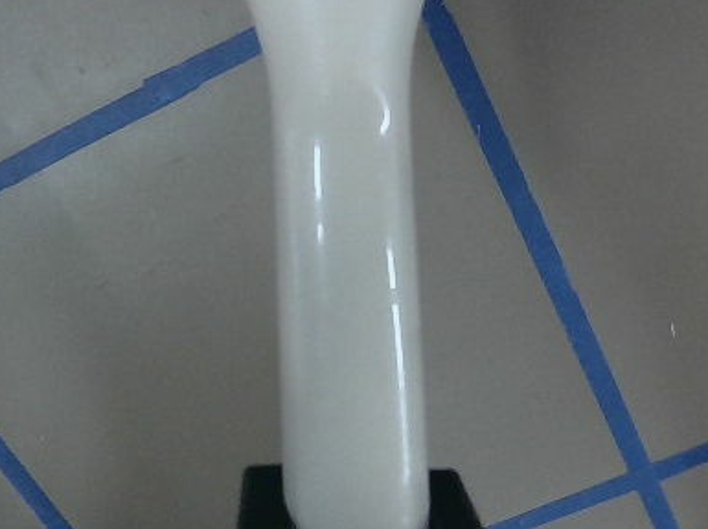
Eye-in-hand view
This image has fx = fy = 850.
Quick one: depth of the point at (81,83)? Answer in cm. No need to be exact. -> It's roughly 29 centimetres from the lens.
Tell me which of the point at (285,289) and the point at (243,135) sits nearer to the lens. -> The point at (285,289) is closer to the camera.
The point at (26,496) vs the point at (280,2), which is nearer the lens? -> Pretty sure it's the point at (280,2).
